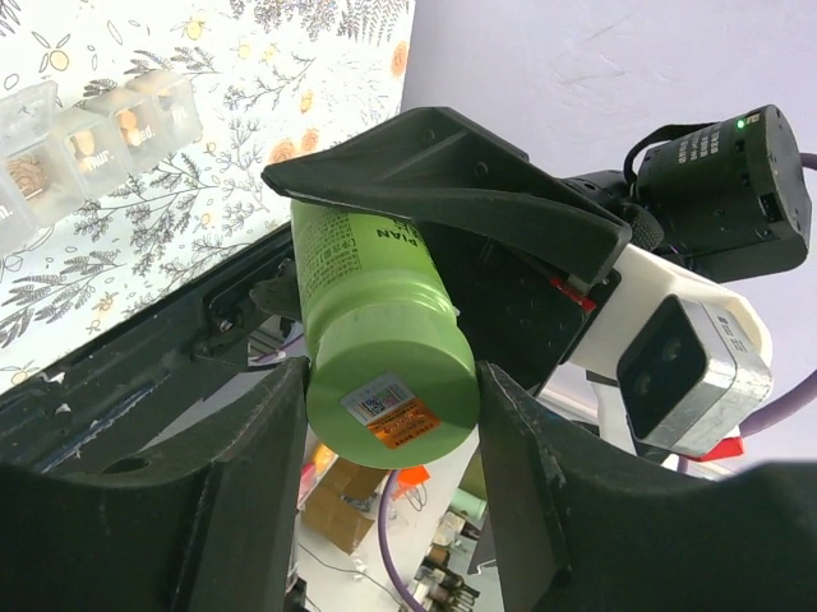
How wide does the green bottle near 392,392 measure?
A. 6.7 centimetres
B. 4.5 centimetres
B. 4.5 centimetres

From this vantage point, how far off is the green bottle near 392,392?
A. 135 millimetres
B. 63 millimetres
A. 135 millimetres

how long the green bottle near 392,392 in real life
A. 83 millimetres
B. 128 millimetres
A. 83 millimetres

